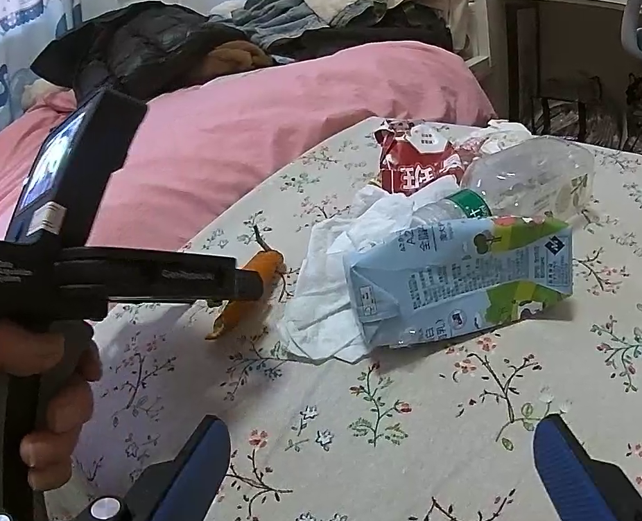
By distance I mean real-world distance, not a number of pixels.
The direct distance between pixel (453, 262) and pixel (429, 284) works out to 1.7 cm.
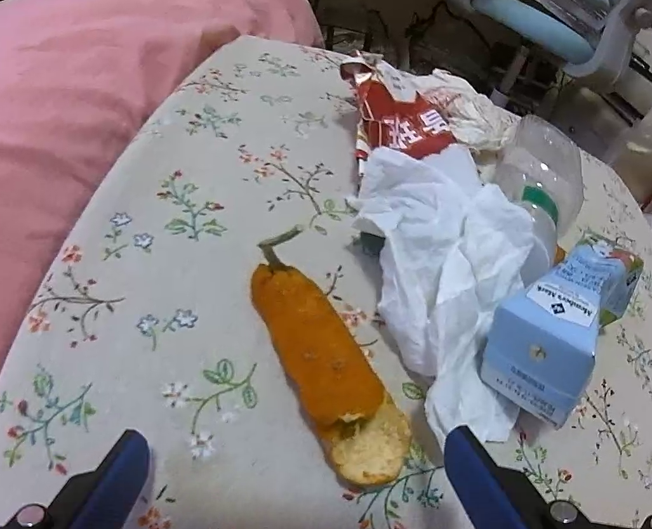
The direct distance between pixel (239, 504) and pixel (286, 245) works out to 11.6 cm.
